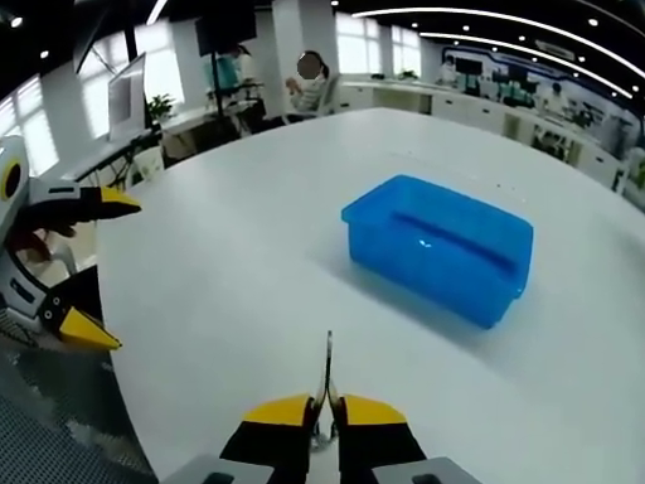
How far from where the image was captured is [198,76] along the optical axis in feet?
11.18

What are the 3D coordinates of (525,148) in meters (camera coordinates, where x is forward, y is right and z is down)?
(0.652, 0.666, -0.330)

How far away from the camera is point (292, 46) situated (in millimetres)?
3180

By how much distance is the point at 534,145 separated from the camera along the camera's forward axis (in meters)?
3.04

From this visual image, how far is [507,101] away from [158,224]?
5.56 m

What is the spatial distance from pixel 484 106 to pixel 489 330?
2535mm

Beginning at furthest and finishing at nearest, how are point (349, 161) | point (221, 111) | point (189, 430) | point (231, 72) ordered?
point (221, 111) > point (231, 72) > point (349, 161) > point (189, 430)

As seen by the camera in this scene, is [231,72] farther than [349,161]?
Yes

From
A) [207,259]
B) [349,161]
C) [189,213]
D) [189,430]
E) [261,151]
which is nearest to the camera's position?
[189,430]

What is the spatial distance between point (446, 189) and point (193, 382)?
0.30 meters

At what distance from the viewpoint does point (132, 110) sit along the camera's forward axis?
20.89 inches

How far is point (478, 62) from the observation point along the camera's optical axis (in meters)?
3.57

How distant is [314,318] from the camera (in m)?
0.20

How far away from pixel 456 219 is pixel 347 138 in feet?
1.45

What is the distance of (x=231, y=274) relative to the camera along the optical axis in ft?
0.83

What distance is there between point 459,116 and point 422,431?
2.69 m

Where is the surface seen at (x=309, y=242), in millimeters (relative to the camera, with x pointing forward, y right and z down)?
(286, -14, 1)

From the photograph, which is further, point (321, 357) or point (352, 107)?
point (352, 107)

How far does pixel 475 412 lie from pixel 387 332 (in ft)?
0.30

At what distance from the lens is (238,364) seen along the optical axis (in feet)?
0.57

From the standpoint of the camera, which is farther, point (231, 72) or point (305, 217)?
point (231, 72)

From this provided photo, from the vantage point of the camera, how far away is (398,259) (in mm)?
212

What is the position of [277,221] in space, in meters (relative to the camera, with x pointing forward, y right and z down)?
(0.327, -0.055, -0.026)
